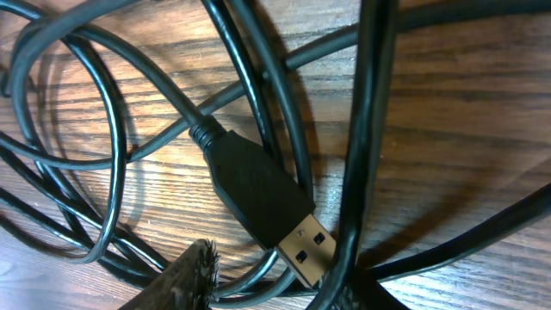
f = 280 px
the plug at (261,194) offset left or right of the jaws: 0.1 inches to the left
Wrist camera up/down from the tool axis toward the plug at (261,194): up
